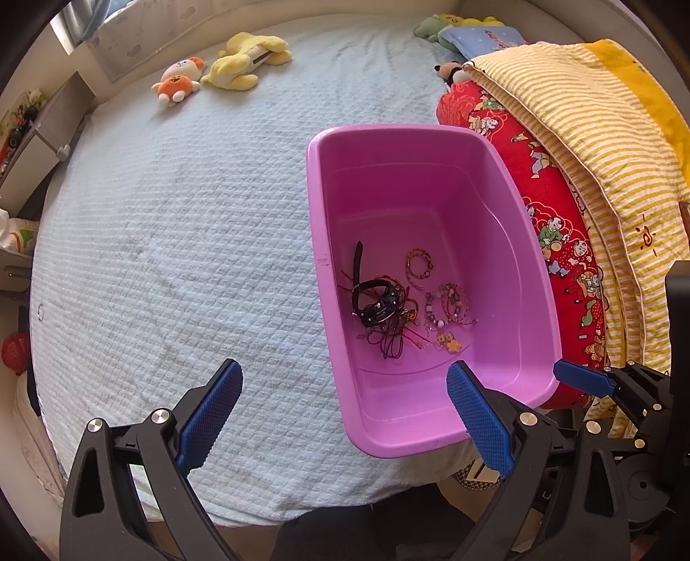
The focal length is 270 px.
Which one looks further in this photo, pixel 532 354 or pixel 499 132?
pixel 499 132

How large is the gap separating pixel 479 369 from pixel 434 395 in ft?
0.292

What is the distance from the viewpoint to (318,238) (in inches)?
9.50

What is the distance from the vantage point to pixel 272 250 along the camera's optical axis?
42.7 cm

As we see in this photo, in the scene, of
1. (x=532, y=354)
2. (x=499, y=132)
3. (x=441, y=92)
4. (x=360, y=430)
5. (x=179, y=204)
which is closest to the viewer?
(x=360, y=430)

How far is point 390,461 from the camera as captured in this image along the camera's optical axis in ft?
1.171

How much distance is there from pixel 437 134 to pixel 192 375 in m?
0.518

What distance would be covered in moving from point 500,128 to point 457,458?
545 mm

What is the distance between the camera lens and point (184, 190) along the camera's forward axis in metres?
0.451

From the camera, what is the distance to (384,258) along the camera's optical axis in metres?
0.430

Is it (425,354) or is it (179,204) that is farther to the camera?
(179,204)

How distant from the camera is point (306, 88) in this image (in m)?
0.526

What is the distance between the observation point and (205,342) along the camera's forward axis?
0.388 meters

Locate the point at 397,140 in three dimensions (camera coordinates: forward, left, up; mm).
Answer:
(293, -66, 188)

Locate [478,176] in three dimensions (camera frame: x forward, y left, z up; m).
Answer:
(0.320, -0.190, 0.160)

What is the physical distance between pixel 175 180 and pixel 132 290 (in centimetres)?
25.1

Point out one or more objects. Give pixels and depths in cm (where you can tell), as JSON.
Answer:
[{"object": "black watch", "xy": [374, 302]}, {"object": "pink plastic tub", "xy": [319, 225], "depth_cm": 24.4}, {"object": "red printed cushion", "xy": [556, 225], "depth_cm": 25.5}, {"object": "pale blue quilted bedspread", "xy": [173, 225], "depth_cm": 43.4}, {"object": "yellow striped blanket", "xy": [604, 130]}, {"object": "braided bracelet", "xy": [419, 263]}]

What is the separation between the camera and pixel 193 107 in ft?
1.671
